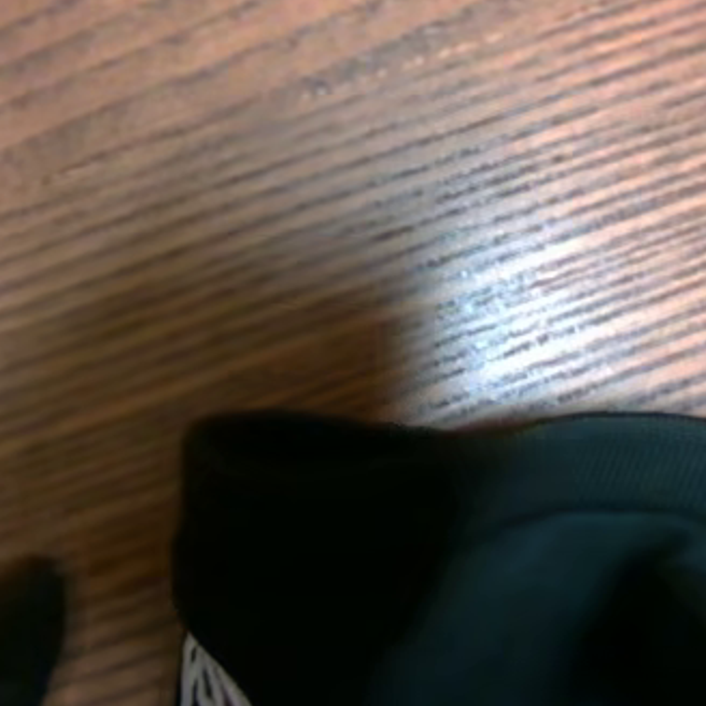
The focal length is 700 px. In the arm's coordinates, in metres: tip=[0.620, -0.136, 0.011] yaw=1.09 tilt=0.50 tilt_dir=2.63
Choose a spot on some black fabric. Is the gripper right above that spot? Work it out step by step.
Black fabric: at (412, 562)
Spot straight below the gripper: (361, 584)
Error right in the picture ≈ 0.008 m
Error up in the picture ≈ 0.003 m
Picture right, in the arm's axes = (cos(yaw), sin(yaw)) = (cos(1.09), sin(1.09)) = (0.462, 0.887)
Picture up, in the arm's axes = (-sin(yaw), cos(yaw)) = (-0.887, 0.462)
Move = error right * picture right + error up * picture up = 0.008 * (0.462, 0.887) + 0.003 * (-0.887, 0.462) = (0.001, 0.008) m
New position = tip + move = (0.620, -0.136) + (0.001, 0.008) = (0.621, -0.128) m
Length of the move = sqrt(0.001^2 + 0.008^2) = 0.008 m
Lined up (within 0.02 m)? 0.008 < 0.02, so yes
